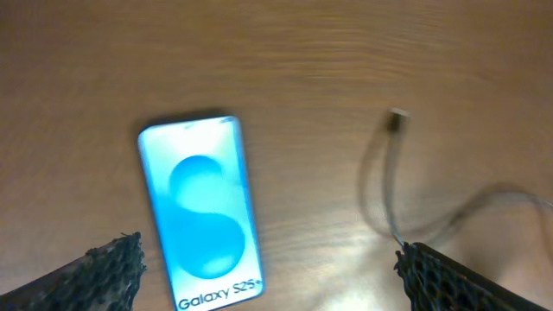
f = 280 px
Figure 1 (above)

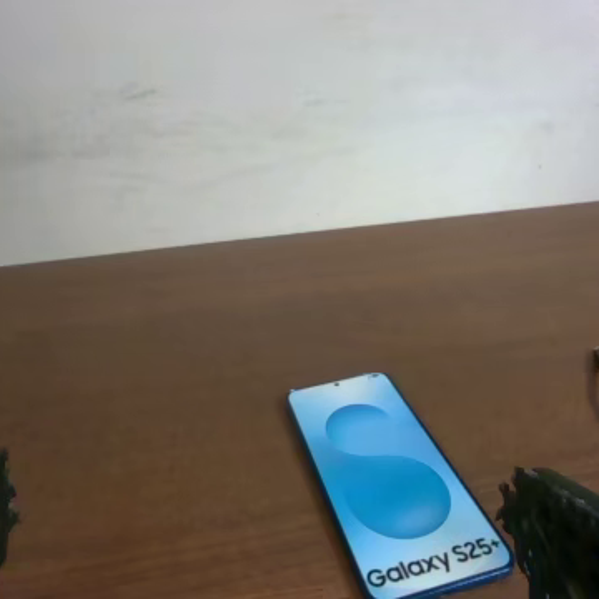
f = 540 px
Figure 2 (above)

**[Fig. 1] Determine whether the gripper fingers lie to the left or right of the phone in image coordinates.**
Right.

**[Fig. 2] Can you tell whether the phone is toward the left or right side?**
Right.

